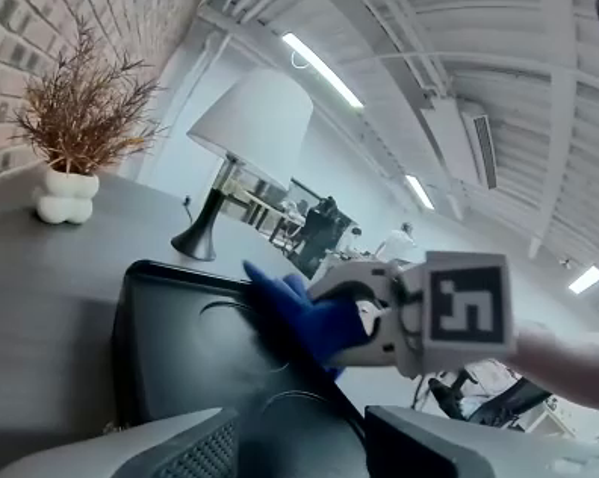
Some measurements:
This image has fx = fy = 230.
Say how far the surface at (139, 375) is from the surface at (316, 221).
2.41 m

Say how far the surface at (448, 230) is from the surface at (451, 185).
1.00 m

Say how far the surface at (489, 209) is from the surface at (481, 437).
4.99 m

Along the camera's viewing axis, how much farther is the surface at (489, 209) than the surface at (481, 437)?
3.56 m

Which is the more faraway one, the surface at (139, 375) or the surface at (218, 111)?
the surface at (218, 111)

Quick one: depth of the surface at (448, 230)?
4.14 m

